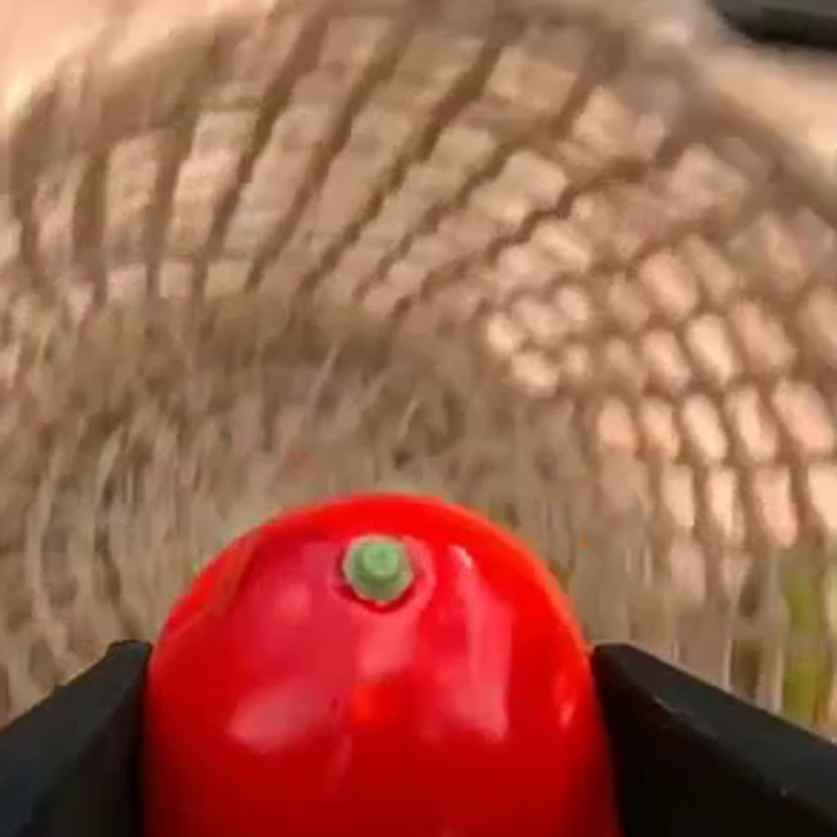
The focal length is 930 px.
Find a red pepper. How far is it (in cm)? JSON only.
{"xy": [372, 749], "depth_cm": 8.0}
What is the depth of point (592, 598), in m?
0.362
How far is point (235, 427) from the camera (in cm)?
39.3
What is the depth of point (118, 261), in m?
0.342
